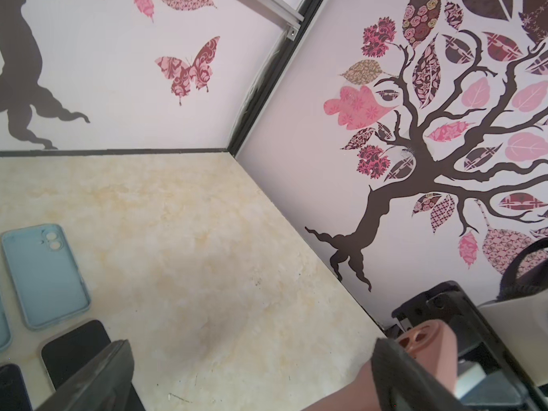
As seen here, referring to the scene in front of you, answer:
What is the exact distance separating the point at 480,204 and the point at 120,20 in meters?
0.83

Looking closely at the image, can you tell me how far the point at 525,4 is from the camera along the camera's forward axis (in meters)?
0.56

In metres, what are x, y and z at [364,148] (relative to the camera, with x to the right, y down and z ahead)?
(0.244, -0.146, 0.758)

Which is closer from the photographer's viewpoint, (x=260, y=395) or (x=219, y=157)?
(x=260, y=395)

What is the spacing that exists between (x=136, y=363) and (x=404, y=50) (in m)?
0.81

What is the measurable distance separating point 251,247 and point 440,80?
0.57 metres

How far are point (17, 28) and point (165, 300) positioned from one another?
0.47 metres

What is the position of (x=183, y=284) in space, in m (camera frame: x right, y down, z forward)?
(-0.166, 0.133, 0.476)

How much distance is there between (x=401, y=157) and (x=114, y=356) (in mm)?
754

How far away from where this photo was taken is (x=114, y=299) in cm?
38.7

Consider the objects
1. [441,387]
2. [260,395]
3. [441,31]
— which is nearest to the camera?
[441,387]

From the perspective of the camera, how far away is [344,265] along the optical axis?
0.83m

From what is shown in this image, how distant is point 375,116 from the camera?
2.399 feet

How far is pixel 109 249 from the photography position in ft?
1.43

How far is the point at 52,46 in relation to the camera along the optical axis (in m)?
0.43

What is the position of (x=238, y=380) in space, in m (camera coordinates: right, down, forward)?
(-0.058, 0.256, 0.420)

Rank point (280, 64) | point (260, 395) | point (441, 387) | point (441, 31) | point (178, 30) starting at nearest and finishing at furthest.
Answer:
point (441, 387) < point (260, 395) < point (178, 30) < point (441, 31) < point (280, 64)

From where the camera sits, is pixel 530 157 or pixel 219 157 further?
pixel 219 157

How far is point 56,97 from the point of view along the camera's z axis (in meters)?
0.48

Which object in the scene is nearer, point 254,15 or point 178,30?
point 178,30

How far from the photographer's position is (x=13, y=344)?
0.29 meters

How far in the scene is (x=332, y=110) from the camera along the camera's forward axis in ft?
2.59

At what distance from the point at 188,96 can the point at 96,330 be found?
0.57 metres
